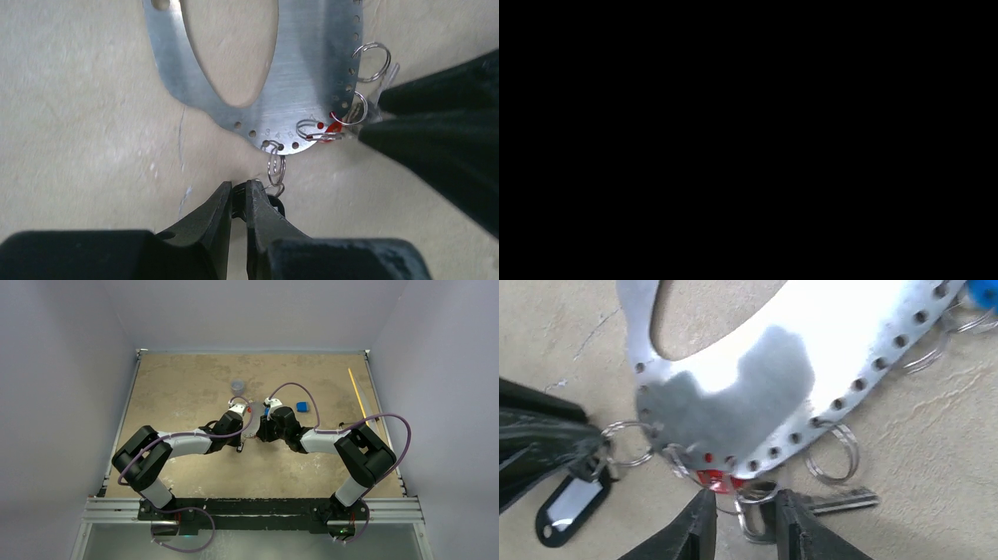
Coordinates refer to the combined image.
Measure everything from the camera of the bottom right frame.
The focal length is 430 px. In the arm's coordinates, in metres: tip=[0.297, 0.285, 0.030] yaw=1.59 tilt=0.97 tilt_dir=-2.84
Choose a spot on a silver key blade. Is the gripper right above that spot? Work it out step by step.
Silver key blade: at (833, 500)
Going straight down, the gripper lands at: (761, 494)
Offset right in the image: about 0.027 m
Offset up in the image: about -0.002 m
Image right, in the arm's axes = (cos(yaw), sin(yaw)) = (cos(1.59), sin(1.59)) = (-0.019, 1.000)
Image up, in the arm's axes = (-sin(yaw), cos(yaw)) = (-1.000, -0.019)
Move = offset right * image right + offset up * image up = 0.027 * (-0.019, 1.000) + (-0.002) * (-1.000, -0.019) = (0.001, 0.027) m
New position = tip + move = (0.297, 0.285) + (0.001, 0.027) = (0.298, 0.312) m
Length of the move = sqrt(0.001^2 + 0.027^2) = 0.027 m
Lined up (within 0.02 m)? 0.027 >= 0.02, so no
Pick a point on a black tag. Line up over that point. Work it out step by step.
Black tag: at (573, 502)
Going straight down, the gripper lands at: (761, 494)
Offset right in the image: about -0.089 m
Offset up in the image: about -0.006 m
Image right, in the arm's axes = (cos(yaw), sin(yaw)) = (cos(1.59), sin(1.59)) = (-0.019, 1.000)
Image up, in the arm's axes = (-sin(yaw), cos(yaw)) = (-1.000, -0.019)
Move = offset right * image right + offset up * image up = -0.089 * (-0.019, 1.000) + (-0.006) * (-1.000, -0.019) = (0.008, -0.089) m
New position = tip + move = (0.297, 0.285) + (0.008, -0.089) = (0.305, 0.196) m
Length of the move = sqrt(0.008^2 + (-0.089)^2) = 0.089 m
Lined up before the move (within 0.02 m)? 0.089 >= 0.02, so no
